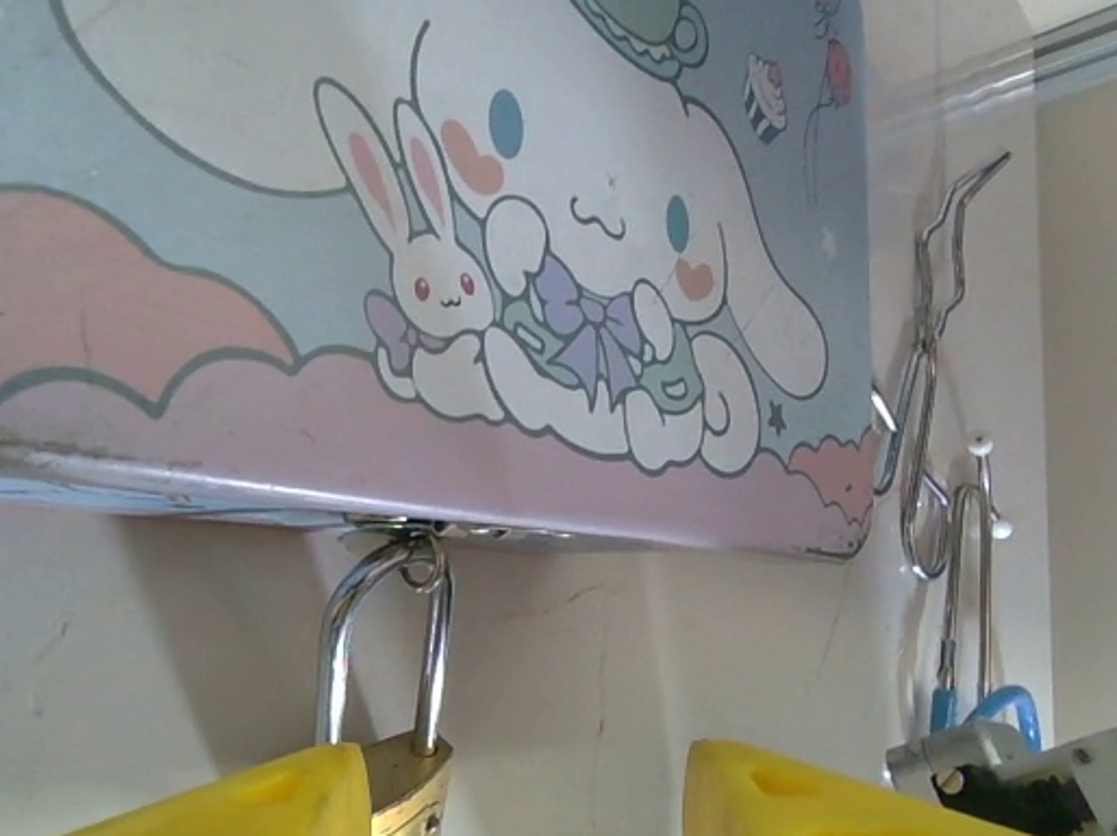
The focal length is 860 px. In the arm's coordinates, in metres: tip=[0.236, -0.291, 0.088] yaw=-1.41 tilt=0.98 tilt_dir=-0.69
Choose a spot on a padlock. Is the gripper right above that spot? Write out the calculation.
Padlock: at (392, 791)
Going straight down, the gripper lands at: (199, 718)
Error right in the image ~ 0.023 m
Error up in the image ~ -0.013 m
Image right, in the arm's axes = (cos(yaw), sin(yaw)) = (cos(-1.41), sin(-1.41)) = (0.160, -0.987)
Image up, in the arm's axes = (-sin(yaw), cos(yaw)) = (0.987, 0.160)
Move = error right * image right + error up * image up = 0.023 * (0.160, -0.987) + (-0.013) * (0.987, 0.160) = (-0.009, -0.025) m
New position = tip + move = (0.236, -0.291) + (-0.009, -0.025) = (0.227, -0.316) m
Distance to move = sqrt((-0.009)**2 + (-0.025)**2) = 0.027 m
Lined up (within 0.02 m)? 0.027 >= 0.02, so no
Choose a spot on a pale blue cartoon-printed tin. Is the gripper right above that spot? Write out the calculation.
Pale blue cartoon-printed tin: at (359, 209)
Going straight down, the gripper lands at: (199, 718)
Error right in the image ~ -0.024 m (measured parallel to the ground, though from here the point appears right of the landing spot)
Error up in the image ~ 0.059 m
Image right, in the arm's axes = (cos(yaw), sin(yaw)) = (cos(-1.41), sin(-1.41)) = (0.160, -0.987)
Image up, in the arm's axes = (-sin(yaw), cos(yaw)) = (0.987, 0.160)
Move = error right * image right + error up * image up = -0.024 * (0.160, -0.987) + 0.059 * (0.987, 0.160) = (0.054, 0.033) m
New position = tip + move = (0.236, -0.291) + (0.054, 0.033) = (0.290, -0.258) m
Distance to move = sqrt(0.054**2 + 0.033**2) = 0.063 m
Lined up (within 0.02 m)? 0.063 >= 0.02, so no
